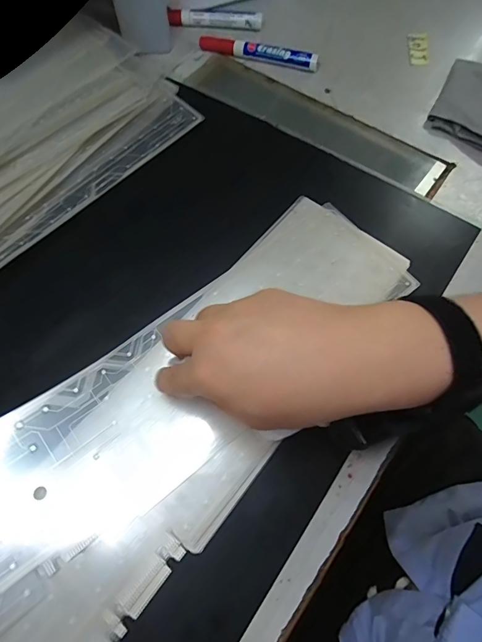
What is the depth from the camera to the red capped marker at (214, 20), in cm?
46.9
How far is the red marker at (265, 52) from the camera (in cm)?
44.3
